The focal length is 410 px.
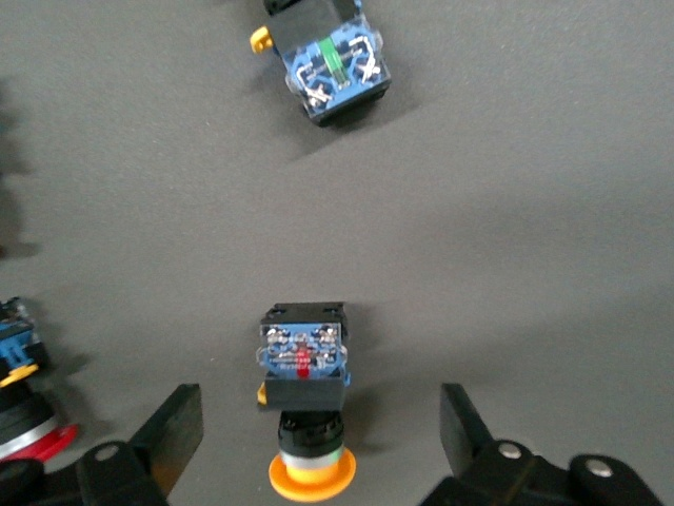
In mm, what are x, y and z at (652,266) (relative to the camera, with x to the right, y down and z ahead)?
(140, 5, 180)

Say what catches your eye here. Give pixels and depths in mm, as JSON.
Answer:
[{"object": "orange-yellow cap", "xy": [312, 479], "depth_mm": 174}]

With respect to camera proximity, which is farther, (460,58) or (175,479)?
(460,58)

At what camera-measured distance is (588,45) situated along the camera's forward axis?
16.5 centimetres

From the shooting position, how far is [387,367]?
0.194 meters

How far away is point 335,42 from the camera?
0.144 meters

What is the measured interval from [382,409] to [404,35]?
16.9 cm

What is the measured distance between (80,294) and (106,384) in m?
0.047

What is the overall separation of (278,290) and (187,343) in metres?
0.052

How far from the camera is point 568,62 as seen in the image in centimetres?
16.7

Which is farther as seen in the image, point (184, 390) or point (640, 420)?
point (640, 420)

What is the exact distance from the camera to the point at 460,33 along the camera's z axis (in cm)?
16.7

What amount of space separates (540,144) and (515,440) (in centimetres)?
14.0

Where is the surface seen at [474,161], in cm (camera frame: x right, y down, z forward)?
(5.8, -4.0, 17.6)

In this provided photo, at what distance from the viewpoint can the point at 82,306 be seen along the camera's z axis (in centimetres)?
19.4

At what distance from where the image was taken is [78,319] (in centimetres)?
19.5

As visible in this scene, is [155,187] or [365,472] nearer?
[155,187]

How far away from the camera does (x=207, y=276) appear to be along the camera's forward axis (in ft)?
0.621
